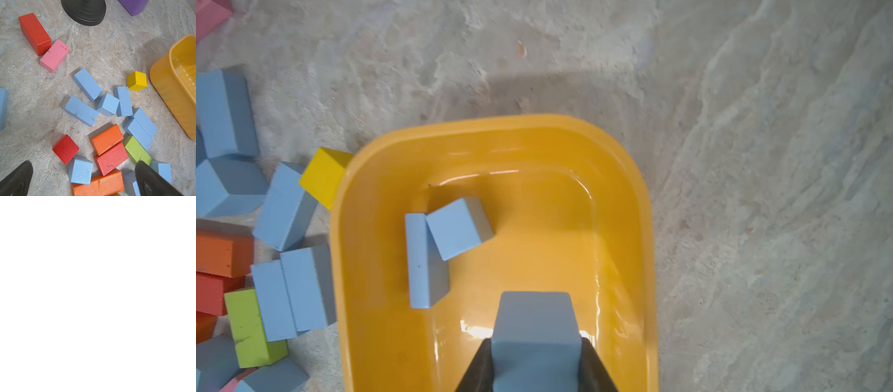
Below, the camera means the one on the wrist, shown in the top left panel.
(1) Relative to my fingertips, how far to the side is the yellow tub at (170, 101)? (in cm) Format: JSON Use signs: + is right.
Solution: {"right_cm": 19.7}
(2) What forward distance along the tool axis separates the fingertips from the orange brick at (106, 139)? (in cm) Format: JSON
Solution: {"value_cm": 8.4}
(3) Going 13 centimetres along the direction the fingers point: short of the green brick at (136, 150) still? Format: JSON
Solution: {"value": false}
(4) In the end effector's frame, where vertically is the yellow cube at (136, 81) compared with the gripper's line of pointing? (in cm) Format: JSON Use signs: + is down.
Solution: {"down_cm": -1.9}
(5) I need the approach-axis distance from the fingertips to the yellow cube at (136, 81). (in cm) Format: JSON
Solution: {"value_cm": 15.9}
